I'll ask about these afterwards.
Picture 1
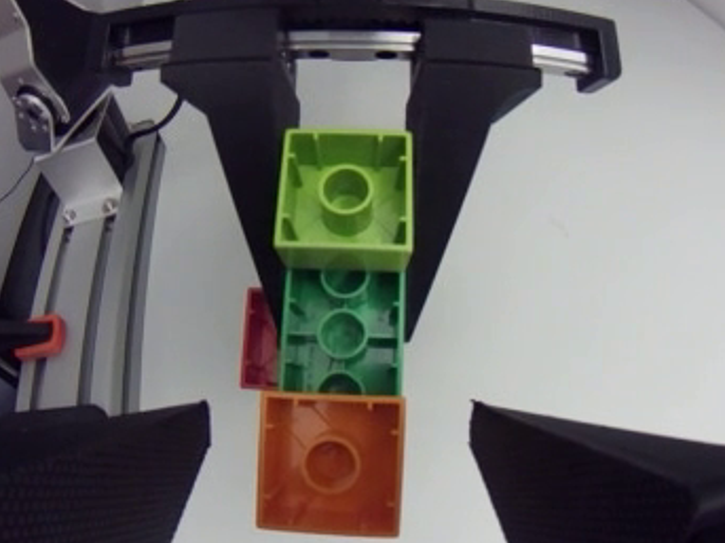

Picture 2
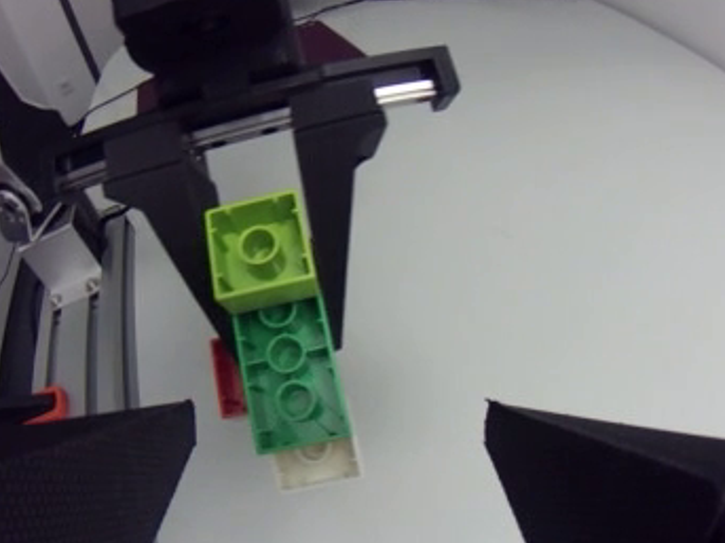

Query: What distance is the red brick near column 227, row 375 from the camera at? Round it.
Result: 17 centimetres.
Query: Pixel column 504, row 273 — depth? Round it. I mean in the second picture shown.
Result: 36 centimetres.
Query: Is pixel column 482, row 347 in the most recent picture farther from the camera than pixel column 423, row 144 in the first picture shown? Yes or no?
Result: Yes.
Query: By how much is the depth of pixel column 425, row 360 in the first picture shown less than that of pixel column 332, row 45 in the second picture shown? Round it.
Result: 41 centimetres.
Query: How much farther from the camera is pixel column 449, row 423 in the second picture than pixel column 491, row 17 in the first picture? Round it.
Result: 17 centimetres.
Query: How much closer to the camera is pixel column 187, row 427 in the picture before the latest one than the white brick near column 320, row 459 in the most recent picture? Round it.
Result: 6 centimetres.
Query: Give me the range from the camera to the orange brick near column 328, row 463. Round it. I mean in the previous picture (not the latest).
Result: 11 centimetres.
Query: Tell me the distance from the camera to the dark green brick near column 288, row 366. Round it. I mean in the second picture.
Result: 16 centimetres.
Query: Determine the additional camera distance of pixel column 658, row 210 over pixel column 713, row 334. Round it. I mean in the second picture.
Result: 9 centimetres.
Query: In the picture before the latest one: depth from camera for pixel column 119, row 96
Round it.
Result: 50 centimetres.
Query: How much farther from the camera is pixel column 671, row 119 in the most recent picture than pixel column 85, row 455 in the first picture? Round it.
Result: 41 centimetres.
